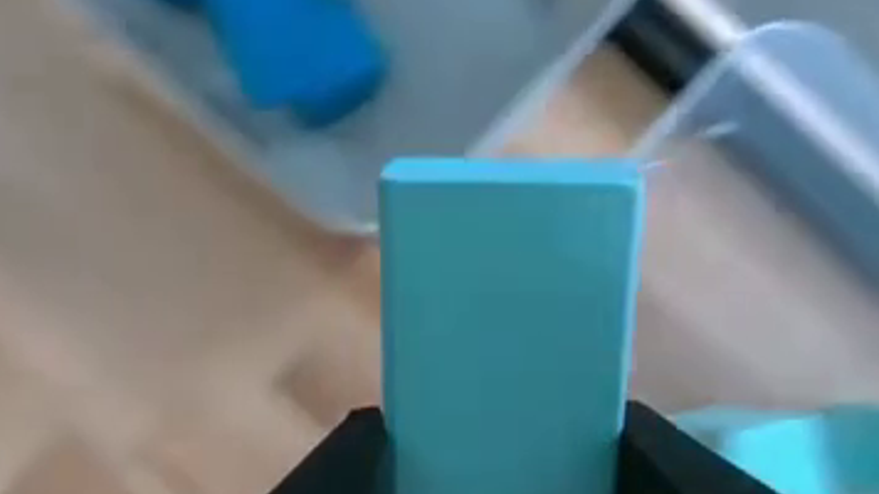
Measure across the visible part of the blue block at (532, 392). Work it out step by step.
True span ≈ 2.8 cm
Endpoints: (383, 392), (623, 392)
Apparent span = 623 - 383 = 240 px
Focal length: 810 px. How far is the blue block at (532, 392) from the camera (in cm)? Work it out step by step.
Depth = focal length · true span / apparent span = 810 · 2.8 / 240 = 9.4 cm
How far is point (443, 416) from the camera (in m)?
0.10
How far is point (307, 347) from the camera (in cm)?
29.1
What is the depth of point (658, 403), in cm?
30.8
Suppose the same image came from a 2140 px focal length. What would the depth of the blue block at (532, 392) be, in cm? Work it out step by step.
Depth = focal length · true span / apparent span = 2140 · 2.8 / 240 = 25.0 cm
